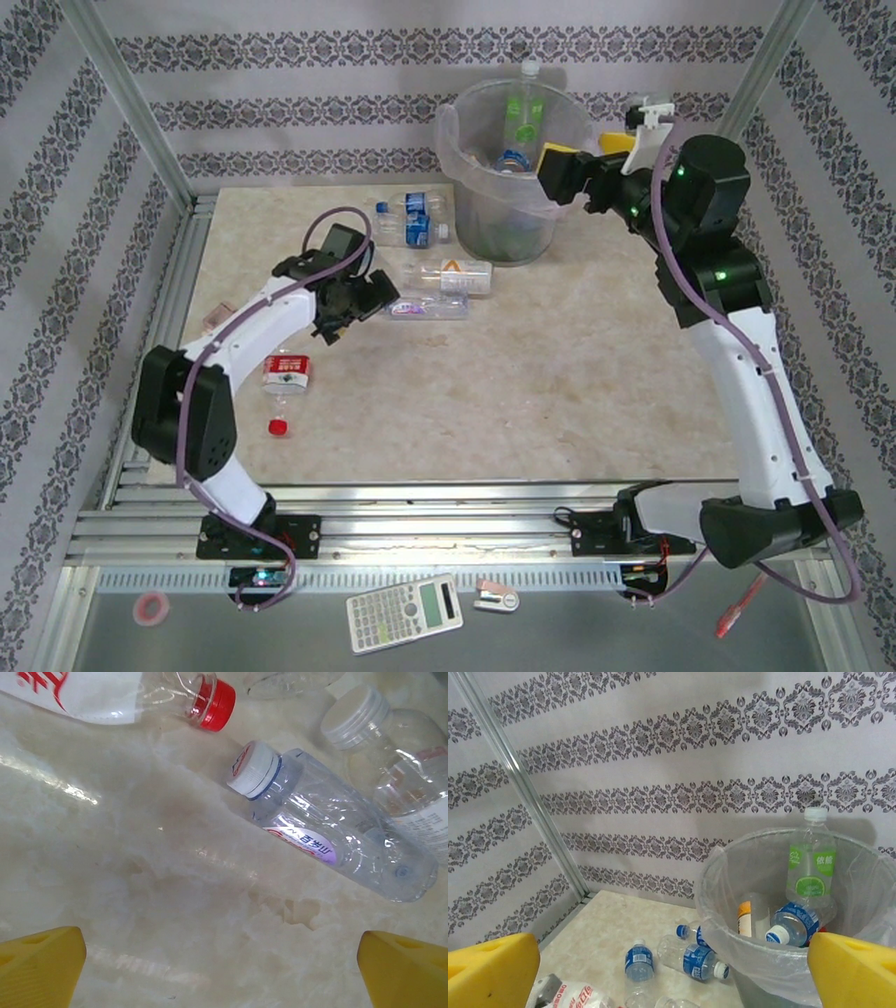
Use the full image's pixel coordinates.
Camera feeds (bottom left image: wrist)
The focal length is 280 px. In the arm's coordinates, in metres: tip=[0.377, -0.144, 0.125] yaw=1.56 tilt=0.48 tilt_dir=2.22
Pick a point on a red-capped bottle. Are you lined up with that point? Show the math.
Red-capped bottle: pixel (139, 693)
Spot straight below the gripper: (162, 866)
Error right in the image ≈ -0.015 m
Error up in the image ≈ 0.102 m
Image right, in the arm's axes = (cos(yaw), sin(yaw)) = (cos(1.56), sin(1.56)) = (0.011, 1.000)
Image up, in the arm's axes = (-sin(yaw), cos(yaw)) = (-1.000, 0.011)
Move = error right × image right + error up × image up = -0.015 × (0.011, 1.000) + 0.102 × (-1.000, 0.011) = (-0.102, -0.014) m
Goal = tip + move = (0.377, -0.144) + (-0.102, -0.014) = (0.275, -0.158) m
Length of the move = √((-0.102)² + (-0.014)²) = 0.103 m
Lined up (within 0.02 m)? 0.103 ≥ 0.02, so no
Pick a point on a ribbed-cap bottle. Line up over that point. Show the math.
Ribbed-cap bottle: pixel (392, 763)
Spot straight below the gripper: (162, 866)
Error right in the image ≈ 0.147 m
Error up in the image ≈ 0.073 m
Image right, in the arm's axes = (cos(yaw), sin(yaw)) = (cos(1.56), sin(1.56)) = (0.011, 1.000)
Image up, in the arm's axes = (-sin(yaw), cos(yaw)) = (-1.000, 0.011)
Move = error right × image right + error up × image up = 0.147 × (0.011, 1.000) + 0.073 × (-1.000, 0.011) = (-0.071, 0.148) m
Goal = tip + move = (0.377, -0.144) + (-0.071, 0.148) = (0.306, 0.004) m
Length of the move = √((-0.071)² + 0.148²) = 0.164 m
Lined up to begin with (within 0.02 m)? 0.164 ≥ 0.02, so no
